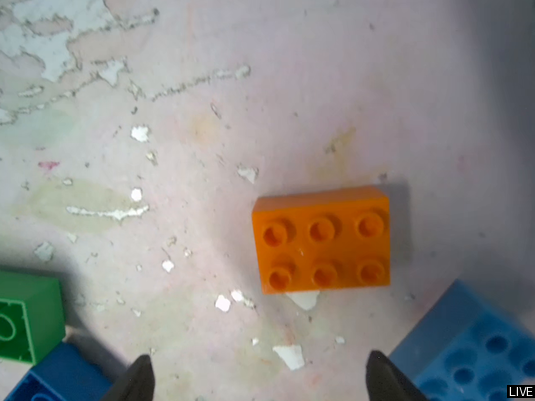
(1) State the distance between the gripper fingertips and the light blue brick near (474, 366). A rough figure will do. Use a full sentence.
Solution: The light blue brick near (474, 366) lies roughly 84 mm from the fingertips.
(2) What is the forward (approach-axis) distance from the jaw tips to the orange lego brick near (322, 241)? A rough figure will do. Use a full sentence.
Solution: The orange lego brick near (322, 241) lies ahead of the gripper tips, along the gripper axis, by 22 mm.
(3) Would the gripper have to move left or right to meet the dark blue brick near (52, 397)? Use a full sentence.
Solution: To center on the dark blue brick near (52, 397), the arm must translate left.
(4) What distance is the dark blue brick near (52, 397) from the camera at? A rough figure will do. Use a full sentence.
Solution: The dark blue brick near (52, 397) appears at a camera distance of 142 mm.
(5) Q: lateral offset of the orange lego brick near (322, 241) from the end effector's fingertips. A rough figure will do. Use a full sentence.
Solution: The horizontal offset in the image from the tool tip to the orange lego brick near (322, 241) is 24 mm right.
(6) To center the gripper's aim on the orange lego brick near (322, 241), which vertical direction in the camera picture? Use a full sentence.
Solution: For pointing at the orange lego brick near (322, 241), the required shift in the wrist image is up.
